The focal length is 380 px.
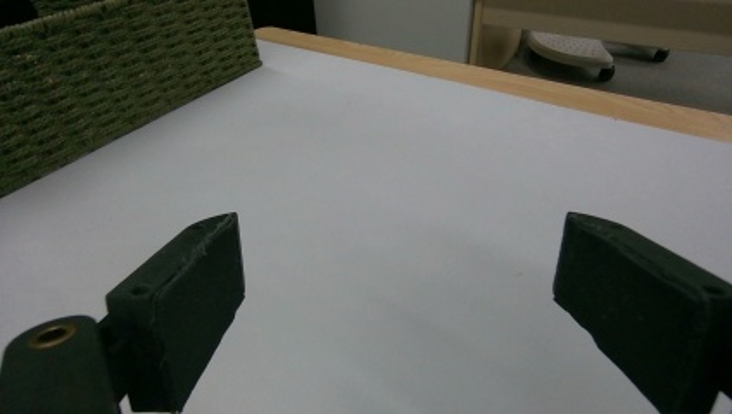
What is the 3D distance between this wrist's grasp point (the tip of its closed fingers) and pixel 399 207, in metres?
0.177

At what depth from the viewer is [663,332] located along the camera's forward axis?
0.068 m

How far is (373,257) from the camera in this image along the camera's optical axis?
25.5 cm

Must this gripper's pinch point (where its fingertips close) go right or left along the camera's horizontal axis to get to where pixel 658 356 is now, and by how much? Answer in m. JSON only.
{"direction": "right", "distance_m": 0.046}

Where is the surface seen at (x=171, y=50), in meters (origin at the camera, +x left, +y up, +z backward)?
(0.211, 0.170, -0.406)

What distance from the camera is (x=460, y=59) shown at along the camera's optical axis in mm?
1486

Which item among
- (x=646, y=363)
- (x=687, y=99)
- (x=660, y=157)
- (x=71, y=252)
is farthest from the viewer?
(x=687, y=99)

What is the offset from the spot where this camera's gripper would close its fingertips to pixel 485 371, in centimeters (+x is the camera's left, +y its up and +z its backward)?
(-5.4, -8.0, -8.2)

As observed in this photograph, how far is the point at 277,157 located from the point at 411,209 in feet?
0.463

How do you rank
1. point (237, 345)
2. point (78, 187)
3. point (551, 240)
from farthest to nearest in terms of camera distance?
point (78, 187) > point (551, 240) > point (237, 345)

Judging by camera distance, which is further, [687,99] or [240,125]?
[687,99]

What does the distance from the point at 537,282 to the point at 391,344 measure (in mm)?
100

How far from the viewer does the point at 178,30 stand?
0.405 metres

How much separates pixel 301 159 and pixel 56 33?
0.785ft

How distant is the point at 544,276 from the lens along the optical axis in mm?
234

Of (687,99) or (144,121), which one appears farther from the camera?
(687,99)

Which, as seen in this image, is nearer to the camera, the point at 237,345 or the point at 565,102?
the point at 237,345

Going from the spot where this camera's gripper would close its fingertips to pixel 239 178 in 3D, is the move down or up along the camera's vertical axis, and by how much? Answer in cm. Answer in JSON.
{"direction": "up", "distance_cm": 3.1}

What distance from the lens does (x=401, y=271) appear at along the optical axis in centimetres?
24.5

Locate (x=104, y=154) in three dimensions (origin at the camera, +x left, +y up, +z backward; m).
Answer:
(0.263, 0.052, -0.376)

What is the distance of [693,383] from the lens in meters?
0.064

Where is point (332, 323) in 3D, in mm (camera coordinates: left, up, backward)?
(19, -69, -221)

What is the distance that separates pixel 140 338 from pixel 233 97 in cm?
43.2

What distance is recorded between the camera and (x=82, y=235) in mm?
292

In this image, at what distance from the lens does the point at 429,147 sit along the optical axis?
1.124 ft

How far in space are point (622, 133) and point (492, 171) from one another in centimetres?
13.2

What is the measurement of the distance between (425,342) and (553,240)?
0.382ft
